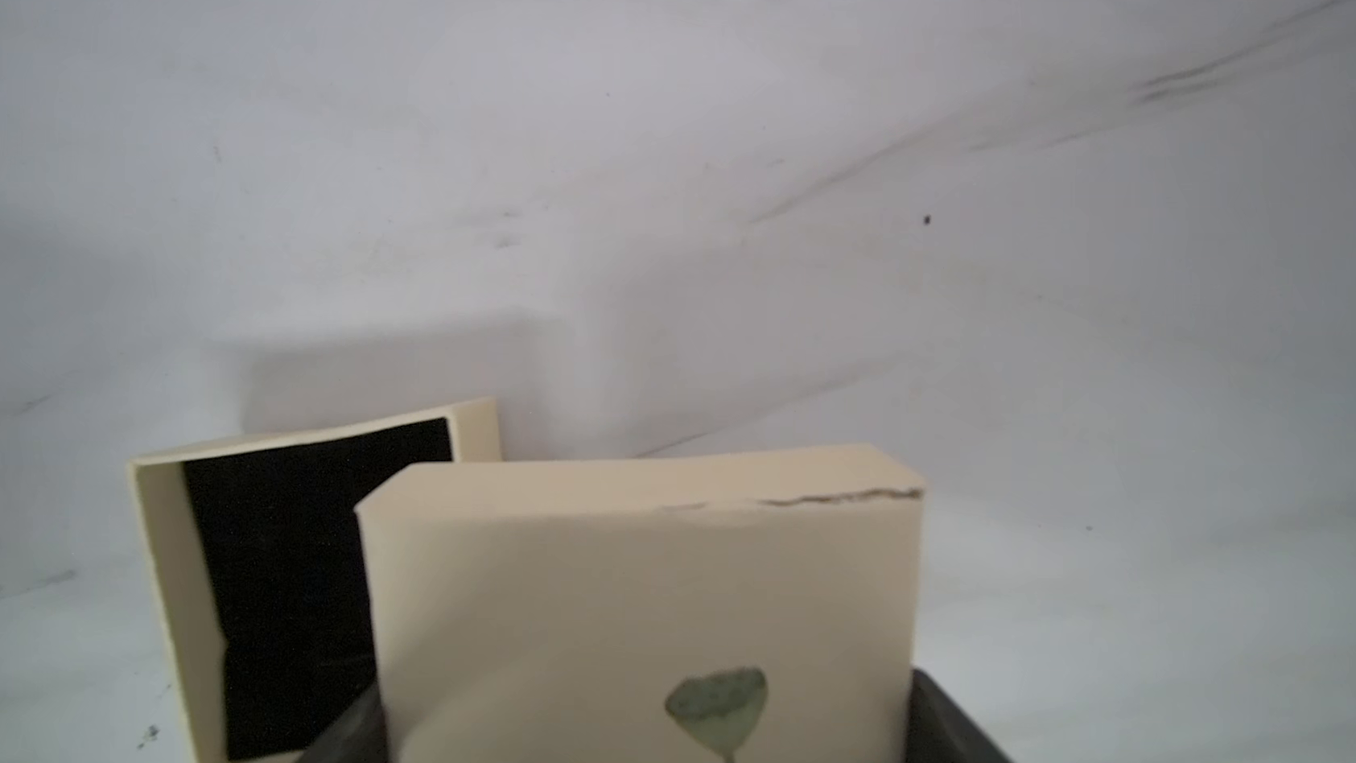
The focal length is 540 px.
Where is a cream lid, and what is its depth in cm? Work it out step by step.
Location: (632, 602)
Edge pixels: (379, 680), (911, 680)
Apparent span = 911 − 379 = 532 px
True span ≈ 8.0 cm
Depth = focal length × true span ÷ apparent span = 540 × 8.0 ÷ 532 = 8.1 cm
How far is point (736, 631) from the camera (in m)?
0.080
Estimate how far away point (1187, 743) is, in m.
0.153
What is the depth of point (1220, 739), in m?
0.153
